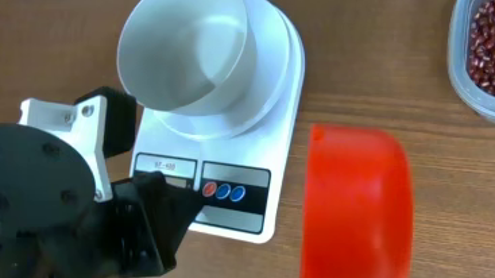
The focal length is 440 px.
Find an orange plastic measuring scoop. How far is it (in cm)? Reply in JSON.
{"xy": [356, 240], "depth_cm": 9.4}
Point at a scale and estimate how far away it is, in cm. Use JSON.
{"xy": [216, 153], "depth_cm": 39.0}
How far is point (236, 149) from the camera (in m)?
0.384
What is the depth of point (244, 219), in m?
0.375
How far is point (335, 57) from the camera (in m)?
0.399
